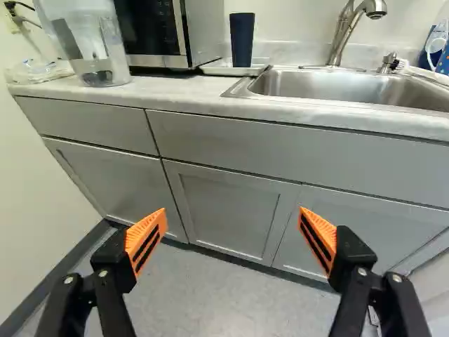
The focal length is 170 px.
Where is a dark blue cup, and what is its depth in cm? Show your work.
Pixel: (242, 39)
Endpoints: (230, 40), (252, 40)
Span in the image = 252 − 230 = 22 px
True span ≈ 8.0 cm
Depth = focal length × true span / span in the image = 170 × 8.0 / 22 = 61.8 cm
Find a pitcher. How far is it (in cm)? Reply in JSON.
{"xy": [106, 62], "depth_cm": 46.9}
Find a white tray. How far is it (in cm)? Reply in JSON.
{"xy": [212, 70], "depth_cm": 59.3}
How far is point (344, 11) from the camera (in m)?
0.572
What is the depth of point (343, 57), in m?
0.717
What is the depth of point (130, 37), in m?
0.537
